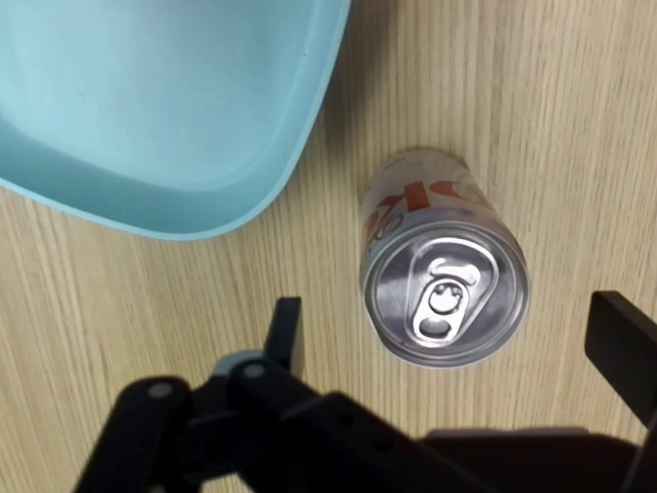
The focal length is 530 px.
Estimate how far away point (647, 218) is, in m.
0.266
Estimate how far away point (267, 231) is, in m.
0.280
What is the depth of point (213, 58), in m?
0.245
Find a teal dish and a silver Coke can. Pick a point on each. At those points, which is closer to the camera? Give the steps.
Teal dish: at (126, 106), depth ≈ 25.6 cm
Silver Coke can: at (443, 266), depth ≈ 16.4 cm
Depths: 16.4 < 25.6
Closer to the camera: silver Coke can
